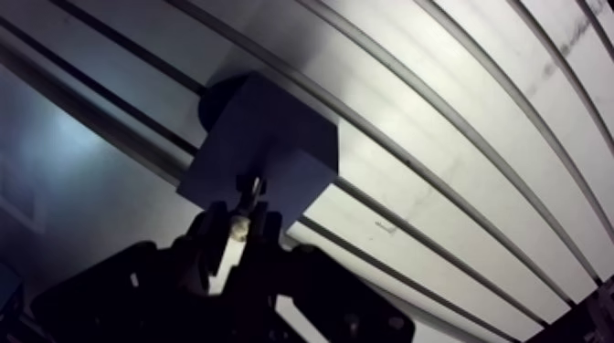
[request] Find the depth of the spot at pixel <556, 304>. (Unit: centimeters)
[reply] ~35.4 centimeters
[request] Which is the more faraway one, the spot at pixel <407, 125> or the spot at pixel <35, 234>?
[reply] the spot at pixel <35, 234>
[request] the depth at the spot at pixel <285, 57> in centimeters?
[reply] ~23.2 centimeters
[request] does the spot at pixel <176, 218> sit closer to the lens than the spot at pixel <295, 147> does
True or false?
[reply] false
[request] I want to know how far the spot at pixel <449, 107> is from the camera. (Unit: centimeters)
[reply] ~24.7 centimeters
